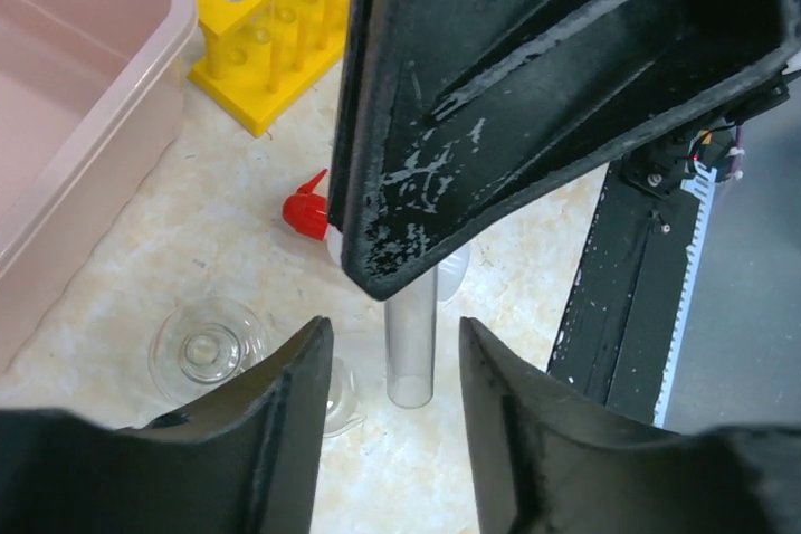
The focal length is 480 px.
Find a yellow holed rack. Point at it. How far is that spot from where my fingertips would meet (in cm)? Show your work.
Where the fingertips would meet: at (394, 331), depth: about 14.9 cm
Yellow holed rack: at (276, 39), depth: about 41.0 cm
Forward = object depth - fingertip depth = 41.0 - 14.9 = 26.1 cm
Right of the fingertips: about -10.1 cm
Down from the fingertips: about -21.4 cm
Distance = sqrt(forward^2 + right^2 + down^2) = sqrt(26.1^2 + (-10.1)^2 + (-21.4)^2) = 35.2 cm
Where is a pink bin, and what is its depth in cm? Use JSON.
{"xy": [49, 80], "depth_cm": 37.8}
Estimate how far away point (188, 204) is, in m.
0.39
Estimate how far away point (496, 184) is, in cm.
9.0
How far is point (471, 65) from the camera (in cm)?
7.6
